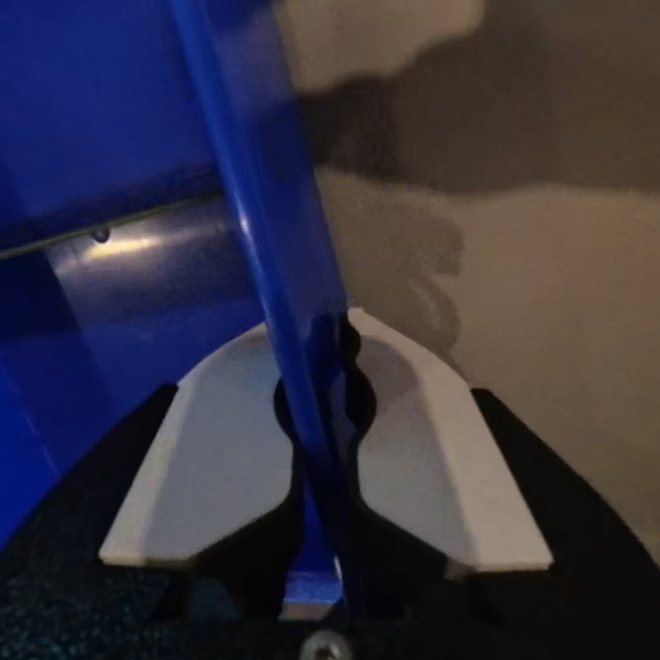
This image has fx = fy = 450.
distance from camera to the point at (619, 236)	16 centimetres
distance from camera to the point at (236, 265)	18 centimetres
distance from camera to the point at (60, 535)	6 centimetres
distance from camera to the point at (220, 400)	9 centimetres
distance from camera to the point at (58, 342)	21 centimetres
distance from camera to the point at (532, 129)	15 centimetres
